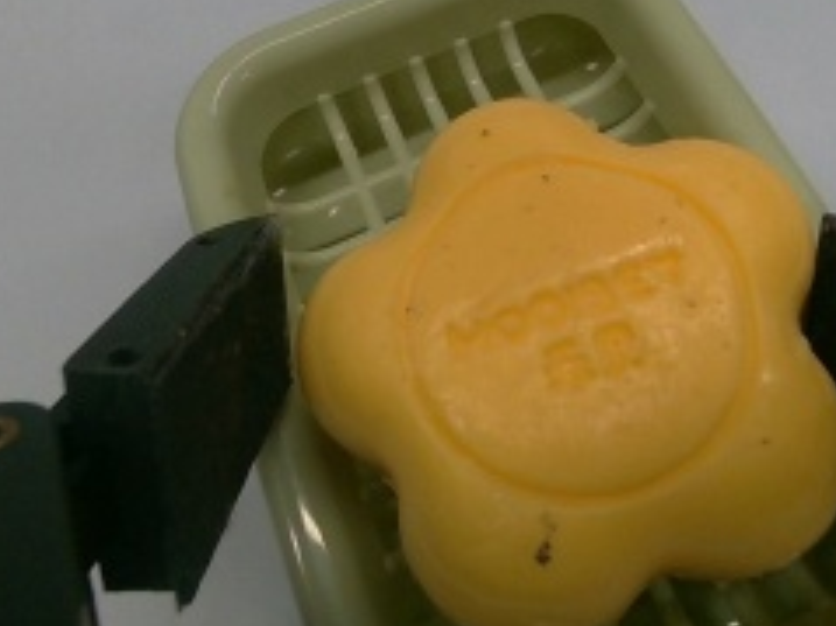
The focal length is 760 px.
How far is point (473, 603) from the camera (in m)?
0.067
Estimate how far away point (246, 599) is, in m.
0.123
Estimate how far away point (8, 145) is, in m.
0.164
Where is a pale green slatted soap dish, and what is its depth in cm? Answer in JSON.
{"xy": [543, 19], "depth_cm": 13.8}
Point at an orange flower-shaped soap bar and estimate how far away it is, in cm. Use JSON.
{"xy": [557, 361], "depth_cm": 7.1}
